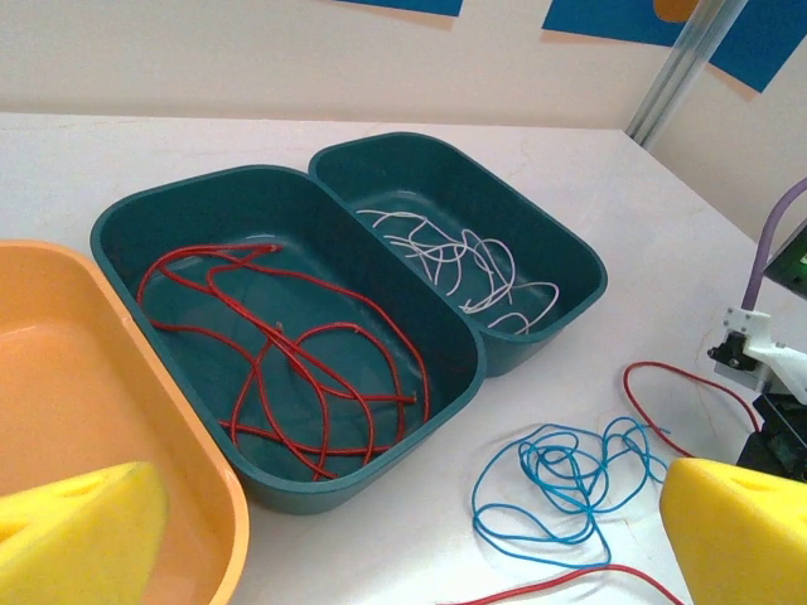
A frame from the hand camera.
If you ran np.flipud on the photo, which side would the shallow orange plastic tray seen at (91, 402) appear on, left or right?
Answer: Left.
Imagine wiping the image blank with a sideways stroke beginning at the right border. Does the shallow orange plastic tray seen at (91, 402) vanish ahead of the centre point?
Answer: No.
